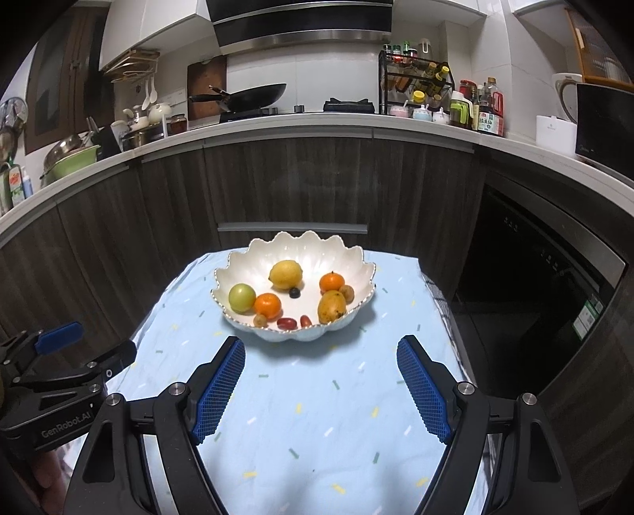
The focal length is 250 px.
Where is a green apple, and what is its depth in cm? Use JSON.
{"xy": [242, 298], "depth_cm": 38.3}
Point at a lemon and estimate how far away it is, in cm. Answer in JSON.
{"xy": [285, 274], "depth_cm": 43.7}
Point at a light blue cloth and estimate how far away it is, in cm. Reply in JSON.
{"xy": [317, 396], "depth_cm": 29.0}
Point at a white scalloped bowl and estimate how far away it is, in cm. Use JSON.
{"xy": [301, 248], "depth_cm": 52.3}
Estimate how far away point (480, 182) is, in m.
0.666
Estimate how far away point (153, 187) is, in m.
0.816
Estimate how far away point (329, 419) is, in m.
0.262
